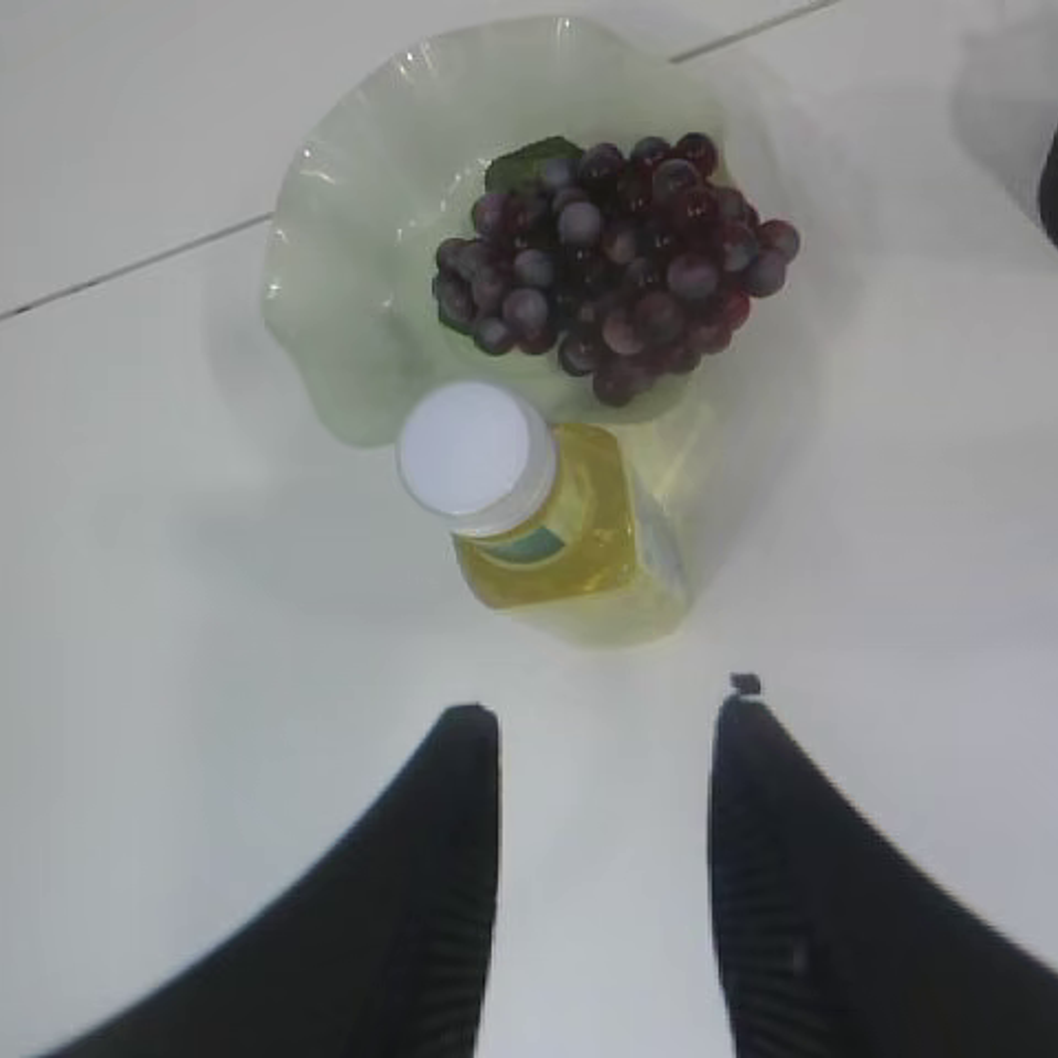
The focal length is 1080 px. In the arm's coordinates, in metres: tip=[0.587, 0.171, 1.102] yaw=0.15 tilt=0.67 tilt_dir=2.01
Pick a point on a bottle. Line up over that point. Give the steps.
Bottle: at (549, 519)
Going straight down, the gripper lands at: (782, 802)
Gap right in the image: about -0.054 m
Gap up in the image: about 0.079 m
Image right, in the arm's axes = (cos(yaw), sin(yaw)) = (cos(0.15), sin(0.15)) = (0.989, 0.149)
Image up, in the arm's axes = (-sin(yaw), cos(yaw)) = (-0.149, 0.989)
Move = gap right * image right + gap up * image up = -0.054 * (0.989, 0.149) + 0.079 * (-0.149, 0.989) = (-0.065, 0.070) m
Goal = tip + move = (0.587, 0.171) + (-0.065, 0.070) = (0.522, 0.241) m
Length of the move = sqrt((-0.065)^2 + 0.070^2) = 0.096 m
Lined up already (within 0.02 m)? 0.096 >= 0.02, so no
